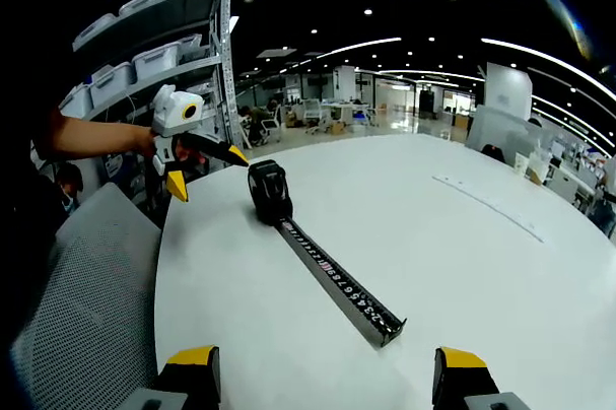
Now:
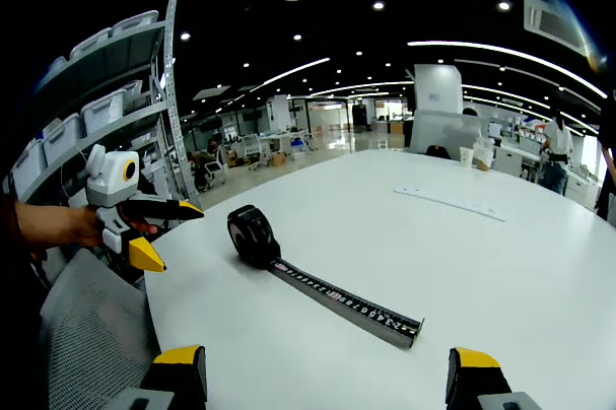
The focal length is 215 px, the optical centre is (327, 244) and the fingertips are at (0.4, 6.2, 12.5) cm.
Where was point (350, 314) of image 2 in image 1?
[333, 290]
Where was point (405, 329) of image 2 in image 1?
[383, 324]
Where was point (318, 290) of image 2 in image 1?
[312, 257]
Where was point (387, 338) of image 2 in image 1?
[361, 328]
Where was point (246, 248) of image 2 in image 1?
[259, 200]
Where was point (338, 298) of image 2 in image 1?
[327, 270]
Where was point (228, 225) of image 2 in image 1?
[248, 176]
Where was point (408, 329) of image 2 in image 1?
[385, 325]
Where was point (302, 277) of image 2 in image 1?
[303, 240]
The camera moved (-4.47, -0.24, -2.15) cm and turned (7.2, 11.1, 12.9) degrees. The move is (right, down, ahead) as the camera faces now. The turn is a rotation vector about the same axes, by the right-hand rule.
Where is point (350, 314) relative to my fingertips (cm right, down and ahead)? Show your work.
Same point in image 1: (333, 290)
Lens distortion: small
Without the rotation = (333, 290) rotated by (-7.2, -11.1, -12.9) degrees = (305, 322)
Disparity in x = 305 - 350 = -45 px
Pixels from centre = 305 - 327 = -22 px
Depth = (focal length * move right - pixels from centre * move ahead) / disparity = (215 * (-4.47) - (-22) * (-2.15)) / (-45) = (-961.05 - 47.3) / (-45) = -1008.35 / (-45) = 22.4 cm
Right of the camera ~ 2.5 cm
Down from the camera ~ 7.5 cm
Offset = (right, down, depth) - fingertips = (2.5, 7.5, 22.4) - (0.4, 6.2, 12.5) = (2.1, 1.3, 9.9) cm
Between the fingers? no
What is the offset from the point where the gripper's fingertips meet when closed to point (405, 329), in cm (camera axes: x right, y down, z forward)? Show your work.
Same point in image 1: (383, 324)
Lens distortion: too large to triangulate
Depth ~ 18.5 cm
Right of the camera ~ 7.4 cm
Down from the camera ~ 8.1 cm
Offset = (right, down, depth) - fingertips = (7.4, 8.1, 18.5) - (0.4, 6.2, 12.5) = (7.0, 1.9, 6.0) cm
Between the fingers? no
